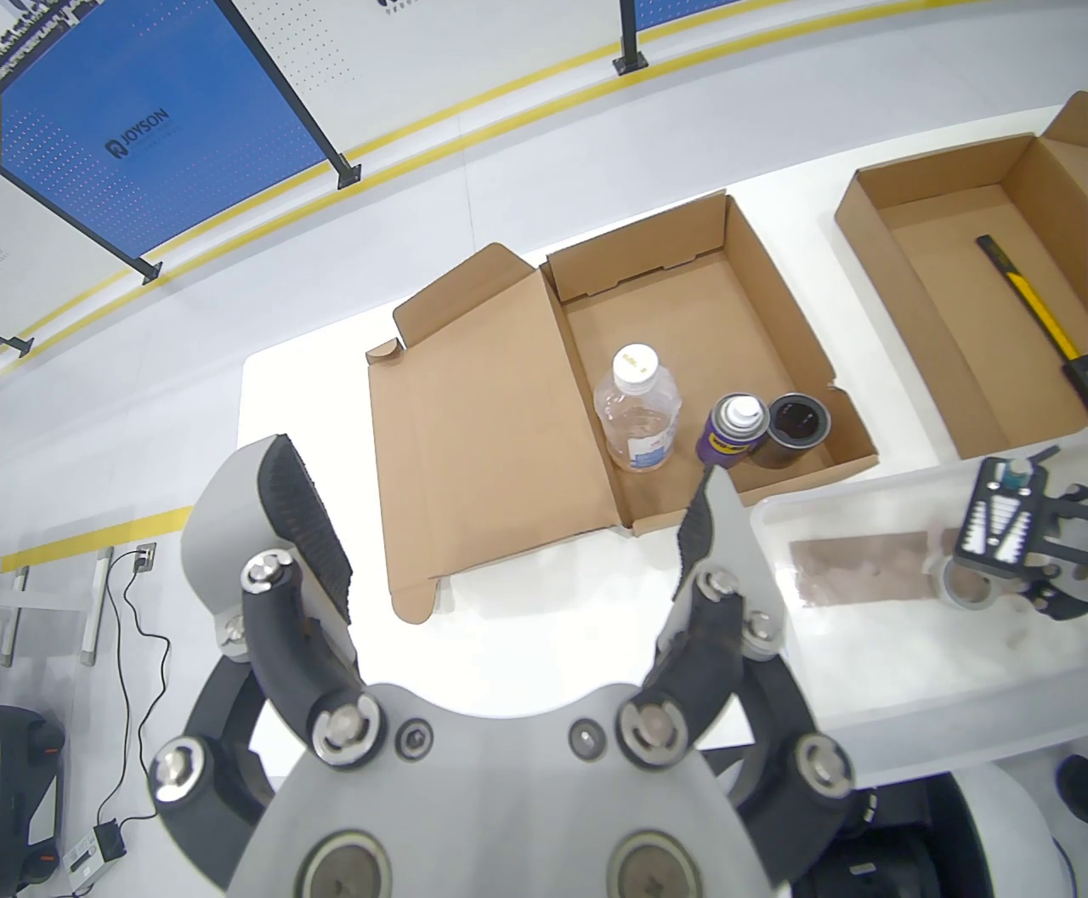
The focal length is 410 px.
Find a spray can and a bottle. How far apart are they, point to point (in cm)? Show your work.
Spray can: pixel (732, 429), depth ≈ 32.4 cm
Bottle: pixel (637, 408), depth ≈ 30.2 cm
Difference in the image plane ≈ 8.5 cm
Depth difference = 32.4 − 30.2 = 2.2 cm
Total distance = √(difference in the image plane² + depth difference²) = √(8.5² + 2.2²) = 8.8 cm
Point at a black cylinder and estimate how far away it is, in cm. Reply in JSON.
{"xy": [793, 426], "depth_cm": 35.1}
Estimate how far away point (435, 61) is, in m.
1.701
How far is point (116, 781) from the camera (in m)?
1.359
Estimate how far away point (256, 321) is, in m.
1.928
